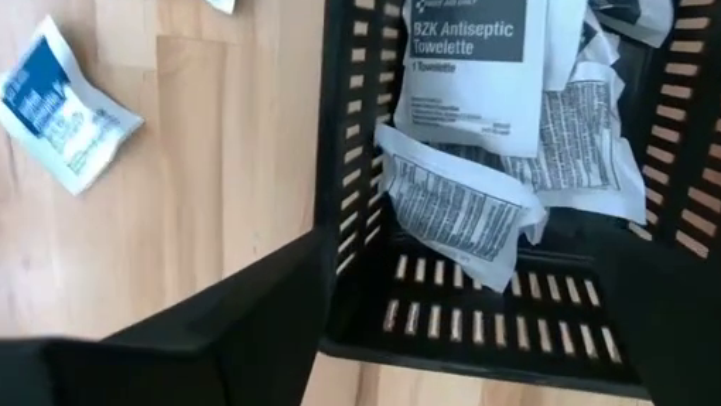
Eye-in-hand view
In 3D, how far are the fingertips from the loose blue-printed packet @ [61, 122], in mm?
My estimate: 165 mm.
